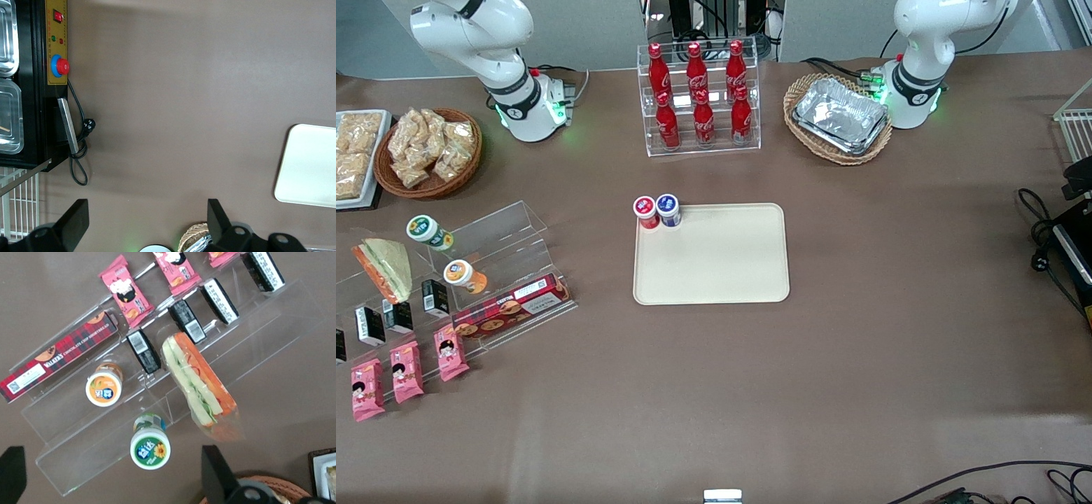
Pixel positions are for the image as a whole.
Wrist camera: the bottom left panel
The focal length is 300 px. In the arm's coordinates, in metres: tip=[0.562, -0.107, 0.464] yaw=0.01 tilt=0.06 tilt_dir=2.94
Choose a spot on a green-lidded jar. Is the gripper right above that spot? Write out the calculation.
Green-lidded jar: at (150, 448)
Going straight down, the gripper lands at: (141, 354)
Error right in the image ≈ 0.013 m
Error up in the image ≈ -0.116 m
Image right, in the arm's axes = (cos(yaw), sin(yaw)) = (cos(0.01), sin(0.01)) = (1.000, 0.010)
Image up, in the arm's axes = (-sin(yaw), cos(yaw)) = (-0.010, 1.000)
Move = error right × image right + error up × image up = 0.013 × (1.000, 0.010) + (-0.116) × (-0.010, 1.000) = (0.014, -0.116) m
Target = tip + move = (0.562, -0.107) + (0.014, -0.116) = (0.576, -0.223) m
Length of the move = √(0.014² + (-0.116)²) = 0.117 m
Lined up (within 0.02 m)? 0.117 ≥ 0.02, so no
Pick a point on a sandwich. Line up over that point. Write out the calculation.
Sandwich: at (199, 380)
Going straight down, the gripper lands at: (141, 354)
Error right in the image ≈ 0.081 m
Error up in the image ≈ -0.026 m
Image right, in the arm's axes = (cos(yaw), sin(yaw)) = (cos(0.01), sin(0.01)) = (1.000, 0.010)
Image up, in the arm's axes = (-sin(yaw), cos(yaw)) = (-0.010, 1.000)
Move = error right × image right + error up × image up = 0.081 × (1.000, 0.010) + (-0.026) × (-0.010, 1.000) = (0.081, -0.025) m
Target = tip + move = (0.562, -0.107) + (0.081, -0.025) = (0.643, -0.132) m
Length of the move = √(0.081² + (-0.025)²) = 0.085 m
Lined up before the move (within 0.02 m)? 0.085 ≥ 0.02, so no
